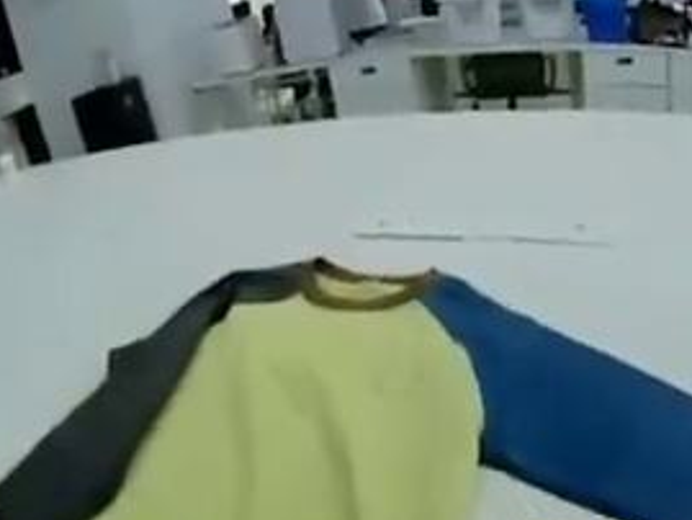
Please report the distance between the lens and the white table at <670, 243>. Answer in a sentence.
Looking through the camera, the white table at <670, 243> is about 50.8 cm away.
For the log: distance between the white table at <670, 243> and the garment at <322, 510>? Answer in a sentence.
Between the white table at <670, 243> and the garment at <322, 510>, the distance is 45.2 cm.
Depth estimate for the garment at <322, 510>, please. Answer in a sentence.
The camera is separated from the garment at <322, 510> by 29.0 cm.
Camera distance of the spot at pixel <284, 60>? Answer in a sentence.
The spot at pixel <284, 60> has a depth from the camera of 262.2 cm.
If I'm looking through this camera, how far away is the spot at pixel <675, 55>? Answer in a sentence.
The camera sees the spot at pixel <675, 55> at a depth of 186.8 cm.
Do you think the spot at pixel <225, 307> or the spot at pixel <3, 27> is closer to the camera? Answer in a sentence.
Of the spot at pixel <225, 307> and the spot at pixel <3, 27>, the one in front from the camera's view is the spot at pixel <225, 307>.
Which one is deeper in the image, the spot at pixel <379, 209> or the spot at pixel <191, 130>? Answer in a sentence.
Between the spot at pixel <379, 209> and the spot at pixel <191, 130>, the one that lies farther from the camera is the spot at pixel <191, 130>.
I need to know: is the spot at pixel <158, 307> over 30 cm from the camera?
yes
